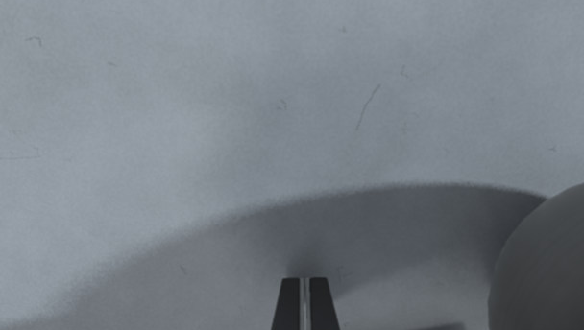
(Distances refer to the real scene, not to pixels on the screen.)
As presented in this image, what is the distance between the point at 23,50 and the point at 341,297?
107 mm

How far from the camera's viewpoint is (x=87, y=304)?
13.4 cm

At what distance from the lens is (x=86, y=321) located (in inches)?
5.35

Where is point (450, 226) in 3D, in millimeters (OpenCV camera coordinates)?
(44, 17, 120)

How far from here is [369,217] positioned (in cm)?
12.0

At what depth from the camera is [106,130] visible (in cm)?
11.6

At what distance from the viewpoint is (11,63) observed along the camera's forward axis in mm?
112

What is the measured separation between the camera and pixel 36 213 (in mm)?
125

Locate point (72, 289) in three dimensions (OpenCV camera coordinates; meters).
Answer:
(-0.064, 0.037, 0.132)

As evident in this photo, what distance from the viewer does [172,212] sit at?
12.3cm

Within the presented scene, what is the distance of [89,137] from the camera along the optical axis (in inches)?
4.61

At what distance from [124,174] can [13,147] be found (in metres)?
0.03

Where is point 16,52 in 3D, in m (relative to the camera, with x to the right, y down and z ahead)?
(-0.068, -0.028, 0.111)

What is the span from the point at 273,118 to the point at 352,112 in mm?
21

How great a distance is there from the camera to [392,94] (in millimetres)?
109
